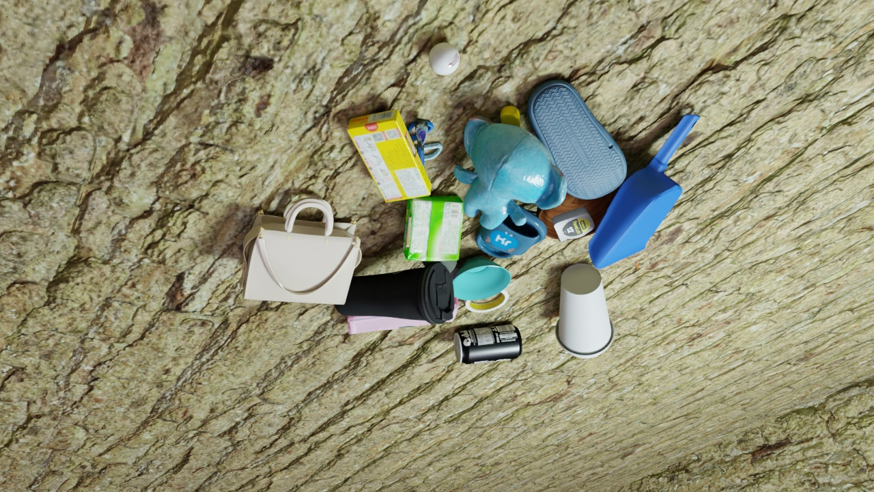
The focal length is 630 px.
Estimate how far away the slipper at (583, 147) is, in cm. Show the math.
Opposite edges: (545, 81), (606, 194)
Actual span across the line of sight ≈ 19.3 cm
Apparent span = √((606 - 545)² + (194 - 81)²) = 128 px
Distance = focal length × actual span / apparent span = 630 × 19.3 / 128 = 95.0 cm
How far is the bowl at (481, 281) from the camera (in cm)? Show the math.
Opposite edges: (453, 279), (511, 279)
Actual span across the line of sight ≈ 11.3 cm
Apparent span = 511 - 453 = 58 px
Distance = focal length × actual span / apparent span = 630 × 11.3 / 58 = 122.7 cm
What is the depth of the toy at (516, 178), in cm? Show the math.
Opposite edges: (453, 173), (562, 173)
Actual span across the line of sight ≈ 16.4 cm
Apparent span = 562 - 453 = 109 px
Distance = focal length × actual span / apparent span = 630 × 16.4 / 109 = 94.8 cm
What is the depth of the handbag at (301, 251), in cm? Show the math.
Opposite edges: (242, 251), (361, 251)
Actual span across the line of sight ≈ 19.8 cm
Apparent span = 361 - 242 = 119 px
Distance = focal length × actual span / apparent span = 630 × 19.8 / 119 = 104.8 cm
